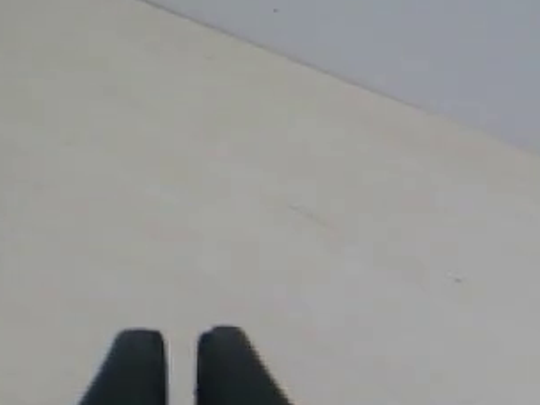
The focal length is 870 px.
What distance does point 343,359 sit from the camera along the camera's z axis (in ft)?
1.973

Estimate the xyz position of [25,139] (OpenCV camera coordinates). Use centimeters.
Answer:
(-17.7, -4.5, 61.9)

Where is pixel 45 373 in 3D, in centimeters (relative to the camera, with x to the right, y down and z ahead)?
(-13.9, 10.6, 53.8)

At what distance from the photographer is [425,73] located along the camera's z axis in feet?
2.306

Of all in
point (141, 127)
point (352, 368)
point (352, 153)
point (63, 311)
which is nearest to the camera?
point (63, 311)

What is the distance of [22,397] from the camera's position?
1.728ft

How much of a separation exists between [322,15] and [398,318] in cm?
23.6

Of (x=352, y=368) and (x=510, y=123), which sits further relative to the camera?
(x=510, y=123)

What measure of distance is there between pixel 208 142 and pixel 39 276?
0.554 feet

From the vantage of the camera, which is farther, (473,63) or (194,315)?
(473,63)

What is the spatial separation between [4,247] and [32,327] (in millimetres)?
60

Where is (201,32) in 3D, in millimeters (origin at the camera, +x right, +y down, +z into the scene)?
(-56, -140, 717)

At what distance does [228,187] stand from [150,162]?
61 mm

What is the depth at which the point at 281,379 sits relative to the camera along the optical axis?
0.581 meters

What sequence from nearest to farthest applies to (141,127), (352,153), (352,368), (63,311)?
(63,311)
(352,368)
(141,127)
(352,153)

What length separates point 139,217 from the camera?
61.2 centimetres

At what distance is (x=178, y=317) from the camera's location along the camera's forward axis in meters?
0.583

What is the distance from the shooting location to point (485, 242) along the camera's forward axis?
685mm

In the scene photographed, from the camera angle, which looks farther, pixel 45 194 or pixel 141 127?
pixel 141 127

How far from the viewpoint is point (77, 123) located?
0.638 meters

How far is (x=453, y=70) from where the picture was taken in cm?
69.2

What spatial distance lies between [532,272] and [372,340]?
0.147 meters

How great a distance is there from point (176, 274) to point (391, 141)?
0.718ft
